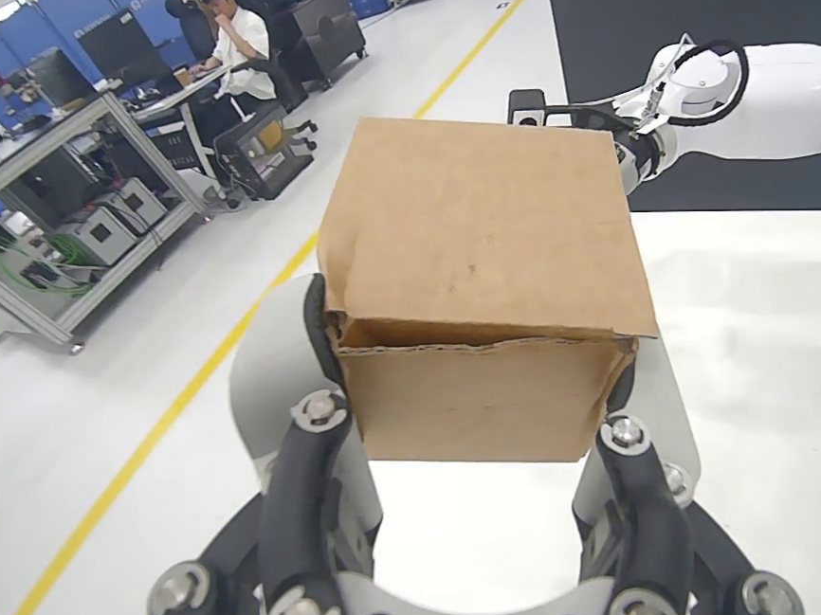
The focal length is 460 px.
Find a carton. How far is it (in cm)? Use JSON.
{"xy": [489, 261], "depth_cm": 10.3}
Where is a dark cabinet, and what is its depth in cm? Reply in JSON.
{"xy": [736, 7], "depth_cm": 94.1}
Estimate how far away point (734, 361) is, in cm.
56.0
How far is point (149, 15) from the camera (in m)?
4.830
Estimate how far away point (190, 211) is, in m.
2.960
